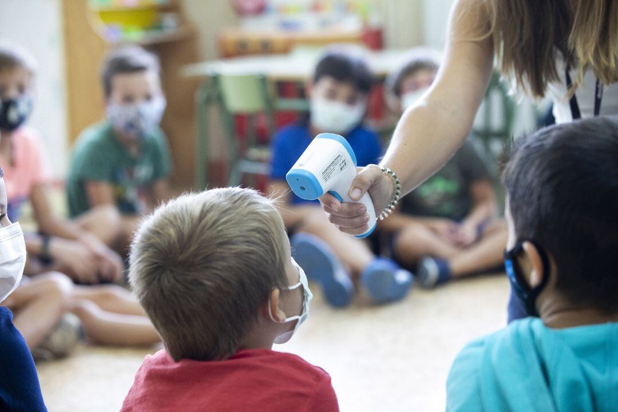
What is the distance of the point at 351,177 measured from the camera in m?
1.08

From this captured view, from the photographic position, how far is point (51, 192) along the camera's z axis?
4.68 m

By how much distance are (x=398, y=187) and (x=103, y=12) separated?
3.68 metres

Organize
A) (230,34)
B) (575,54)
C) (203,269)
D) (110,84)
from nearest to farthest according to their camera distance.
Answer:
(203,269) < (575,54) < (110,84) < (230,34)

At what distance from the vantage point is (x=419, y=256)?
289cm

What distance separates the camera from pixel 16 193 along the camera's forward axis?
2607mm

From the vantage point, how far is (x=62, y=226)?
2.71 meters

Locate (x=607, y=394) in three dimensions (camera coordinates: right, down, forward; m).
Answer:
(0.33, 0.21, 0.83)

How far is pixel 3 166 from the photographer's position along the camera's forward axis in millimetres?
2549

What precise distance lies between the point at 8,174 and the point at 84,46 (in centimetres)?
183

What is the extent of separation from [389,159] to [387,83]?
220cm

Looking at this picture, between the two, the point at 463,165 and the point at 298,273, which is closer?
the point at 298,273

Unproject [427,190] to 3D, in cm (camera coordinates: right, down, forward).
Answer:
(47, -6, 301)

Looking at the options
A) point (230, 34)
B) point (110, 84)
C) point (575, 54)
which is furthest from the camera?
point (230, 34)

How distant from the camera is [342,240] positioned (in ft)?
9.11

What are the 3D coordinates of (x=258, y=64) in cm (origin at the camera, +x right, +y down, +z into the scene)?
(-26, -74, 402)

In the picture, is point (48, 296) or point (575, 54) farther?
point (48, 296)

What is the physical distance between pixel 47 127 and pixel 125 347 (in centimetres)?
285

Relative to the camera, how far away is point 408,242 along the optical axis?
2887 millimetres

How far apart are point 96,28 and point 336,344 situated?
2698mm

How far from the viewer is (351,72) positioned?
2.99 m

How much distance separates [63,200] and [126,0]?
1.23 meters

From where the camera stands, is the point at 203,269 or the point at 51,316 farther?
the point at 51,316
